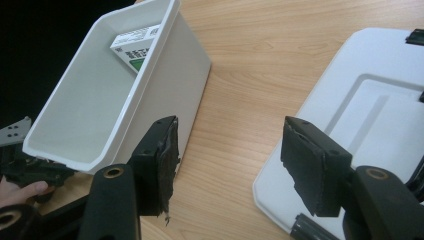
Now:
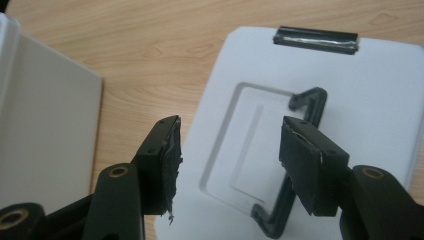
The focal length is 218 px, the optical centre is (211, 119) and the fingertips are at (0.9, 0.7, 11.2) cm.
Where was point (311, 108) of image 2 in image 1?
out of view
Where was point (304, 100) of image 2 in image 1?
out of view
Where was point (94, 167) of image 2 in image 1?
[191, 133]
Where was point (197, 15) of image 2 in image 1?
[313, 19]
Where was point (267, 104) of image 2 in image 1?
[392, 96]
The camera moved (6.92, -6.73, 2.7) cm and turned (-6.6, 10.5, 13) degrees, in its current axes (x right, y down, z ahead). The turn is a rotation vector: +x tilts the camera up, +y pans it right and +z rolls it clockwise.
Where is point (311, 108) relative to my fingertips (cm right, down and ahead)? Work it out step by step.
Match in image 1: out of view, so can't triangulate
Estimated depth ≈ 14.6 cm
Right of the camera = (x − centre x) × depth ÷ focal length = (311 − 211) × 14.6 ÷ 218 = 6.7 cm
Down from the camera = (y − centre y) × depth ÷ focal length = (108 − 119) × 14.6 ÷ 218 = -0.7 cm
From the fingertips = (right, down, depth) − fingertips = (6.7, -0.7, 14.6) − (0.9, 0.7, 11.2) = (5.8, -1.4, 3.4) cm
Would the fingertips close on that exact spot? no
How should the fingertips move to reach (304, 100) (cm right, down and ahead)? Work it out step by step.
Match in image 1: out of view, so can't triangulate
Estimated depth ≈ 16.1 cm
Right of the camera = (x − centre x) × depth ÷ focal length = (304 − 211) × 16.1 ÷ 218 = 6.9 cm
Down from the camera = (y − centre y) × depth ÷ focal length = (100 − 119) × 16.1 ÷ 218 = -1.4 cm
From the fingertips = (right, down, depth) − fingertips = (6.9, -1.4, 16.1) − (0.9, 0.7, 11.2) = (6.0, -2.1, 4.9) cm
Would the fingertips close on that exact spot? no
